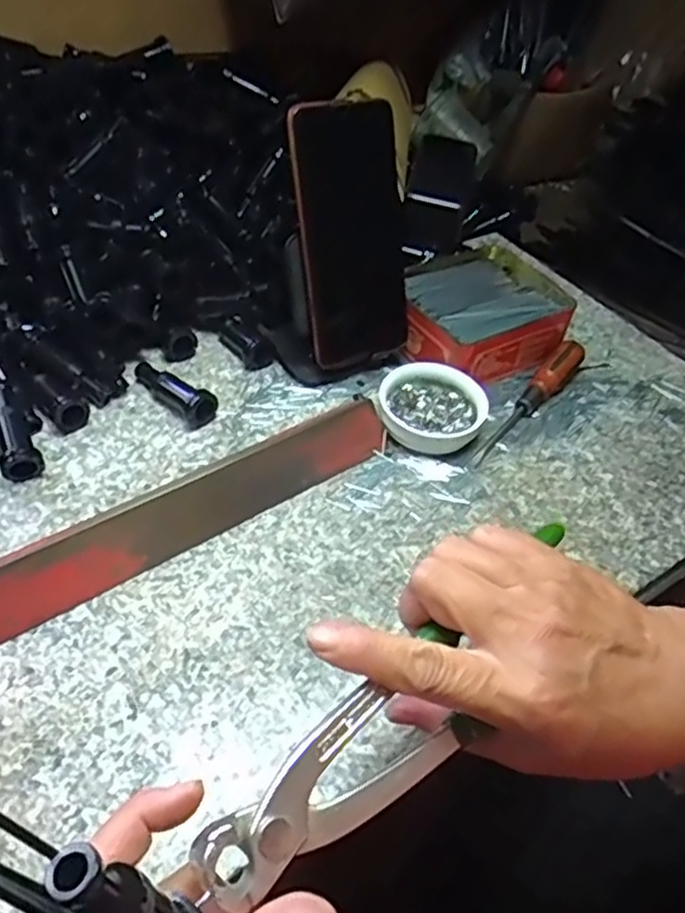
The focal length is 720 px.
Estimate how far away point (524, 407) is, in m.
0.504
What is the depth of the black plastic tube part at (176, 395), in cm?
48.3
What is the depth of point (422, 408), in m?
0.479
